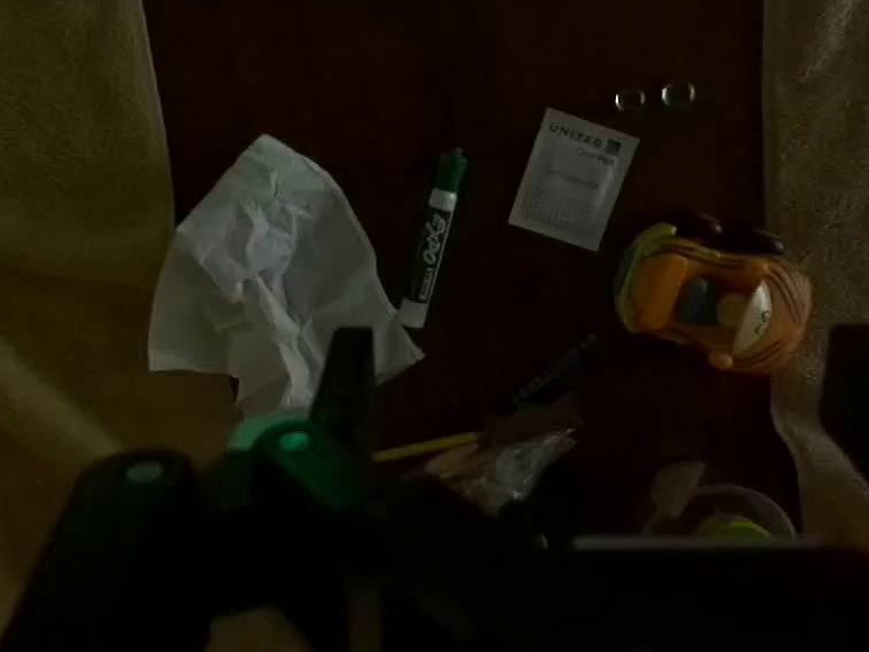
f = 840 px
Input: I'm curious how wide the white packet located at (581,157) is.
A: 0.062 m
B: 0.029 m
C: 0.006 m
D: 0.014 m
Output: A
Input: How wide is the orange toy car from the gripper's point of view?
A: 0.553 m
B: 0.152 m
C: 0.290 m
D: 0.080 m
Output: D
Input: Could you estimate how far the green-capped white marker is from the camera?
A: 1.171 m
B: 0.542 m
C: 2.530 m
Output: B
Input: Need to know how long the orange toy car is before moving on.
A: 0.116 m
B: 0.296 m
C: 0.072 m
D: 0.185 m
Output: A
